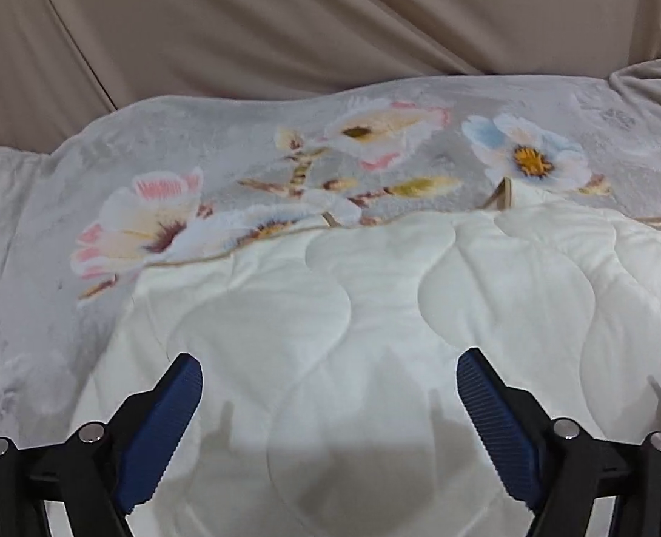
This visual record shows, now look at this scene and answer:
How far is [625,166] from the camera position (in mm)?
373

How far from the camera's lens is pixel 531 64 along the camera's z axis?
518 millimetres

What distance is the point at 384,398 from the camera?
0.521 ft

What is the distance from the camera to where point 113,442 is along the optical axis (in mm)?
68

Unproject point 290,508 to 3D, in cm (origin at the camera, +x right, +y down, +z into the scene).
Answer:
(-1.7, 10.0, 13.2)

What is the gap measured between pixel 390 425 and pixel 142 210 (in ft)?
1.31

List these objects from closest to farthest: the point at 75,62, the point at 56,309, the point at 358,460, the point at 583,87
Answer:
the point at 358,460 < the point at 56,309 < the point at 75,62 < the point at 583,87

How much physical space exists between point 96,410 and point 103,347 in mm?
137

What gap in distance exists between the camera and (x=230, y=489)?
13.9cm

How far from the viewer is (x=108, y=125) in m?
0.49

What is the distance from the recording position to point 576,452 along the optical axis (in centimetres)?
6.1

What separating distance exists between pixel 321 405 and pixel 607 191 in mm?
419

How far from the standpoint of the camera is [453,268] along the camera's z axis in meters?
0.20

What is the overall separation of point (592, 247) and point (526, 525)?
180 millimetres

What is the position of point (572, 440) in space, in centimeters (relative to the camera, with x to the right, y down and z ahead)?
(5.5, 4.0, 6.5)

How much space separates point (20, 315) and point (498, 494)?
481mm

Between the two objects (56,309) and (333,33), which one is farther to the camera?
(333,33)

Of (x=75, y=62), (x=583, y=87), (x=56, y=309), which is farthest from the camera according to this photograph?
(x=583, y=87)

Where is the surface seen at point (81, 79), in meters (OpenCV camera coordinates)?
(-0.420, -0.312, 0.462)

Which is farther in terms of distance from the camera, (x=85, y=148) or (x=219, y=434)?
(x=85, y=148)

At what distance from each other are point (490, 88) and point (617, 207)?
0.29 m

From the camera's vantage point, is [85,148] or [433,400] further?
[85,148]

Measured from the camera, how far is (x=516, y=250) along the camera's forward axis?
0.21m
